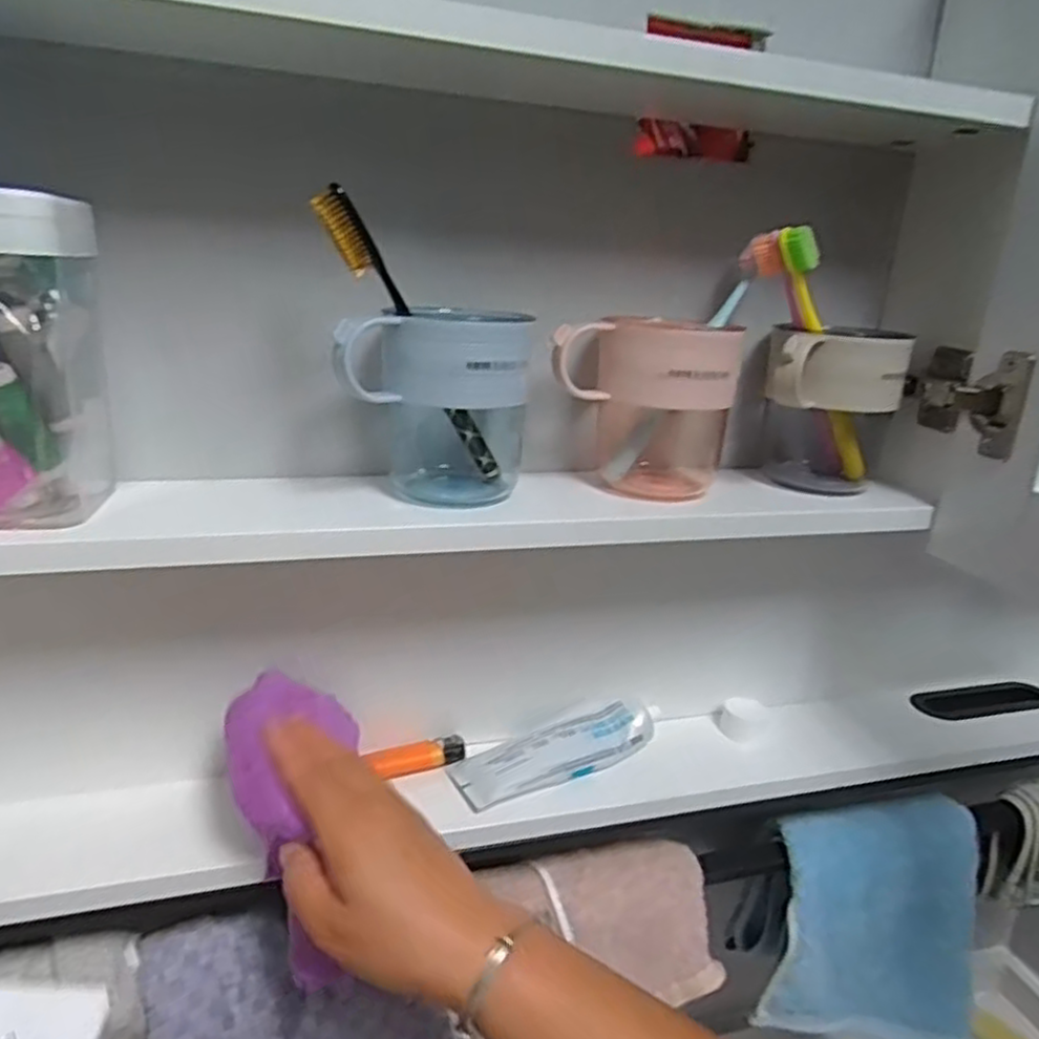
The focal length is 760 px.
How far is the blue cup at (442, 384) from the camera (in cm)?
43.1
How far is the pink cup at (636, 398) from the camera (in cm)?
46.9
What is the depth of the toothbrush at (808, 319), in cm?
48.3
